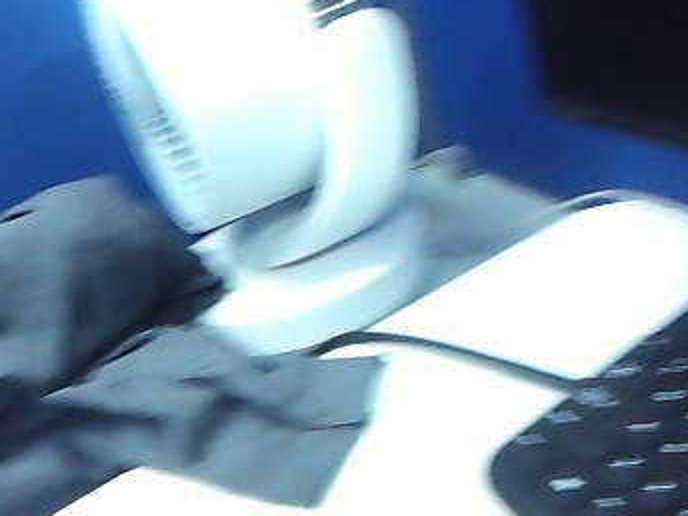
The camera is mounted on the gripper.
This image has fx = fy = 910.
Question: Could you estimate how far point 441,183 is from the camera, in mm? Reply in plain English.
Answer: From the lens, point 441,183 is about 773 mm away.

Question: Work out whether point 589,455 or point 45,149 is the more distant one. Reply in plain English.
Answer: Between point 45,149 and point 589,455, the one that lies farther from the camera is point 45,149.

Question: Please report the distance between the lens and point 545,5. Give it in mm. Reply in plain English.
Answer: Measured from the camera, point 545,5 is 407 mm away.

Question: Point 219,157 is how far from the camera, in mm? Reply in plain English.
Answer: The distance from the camera to point 219,157 comes out to 546 mm.

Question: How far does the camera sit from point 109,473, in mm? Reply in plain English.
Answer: The distance from the camera to point 109,473 comes out to 513 mm.

